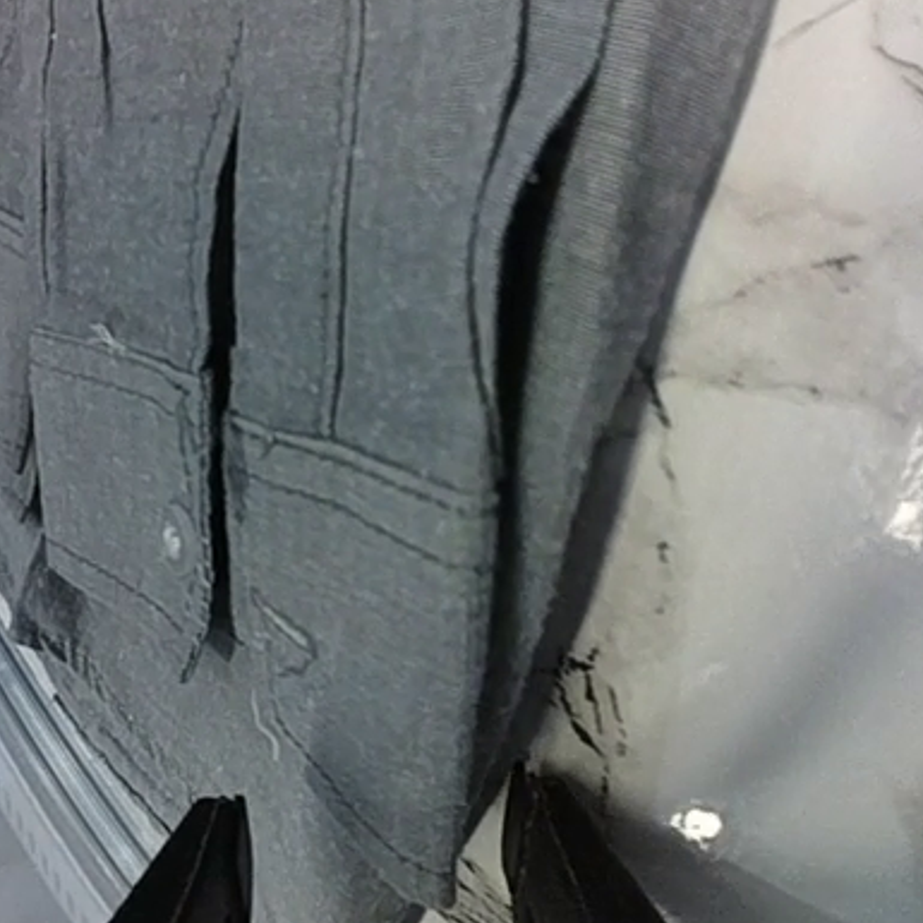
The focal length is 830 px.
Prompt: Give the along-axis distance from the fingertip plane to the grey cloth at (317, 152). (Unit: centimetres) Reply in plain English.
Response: Only counting the approach direction, the grey cloth at (317, 152) is forward of the fingertip plane by 3.3 cm.

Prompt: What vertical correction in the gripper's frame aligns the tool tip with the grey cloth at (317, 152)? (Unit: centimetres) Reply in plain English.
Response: For the arm to point straight at the grey cloth at (317, 152), its up/down shift in the tool frame is 7.5 cm up.

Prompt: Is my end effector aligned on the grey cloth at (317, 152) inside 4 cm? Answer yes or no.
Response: no

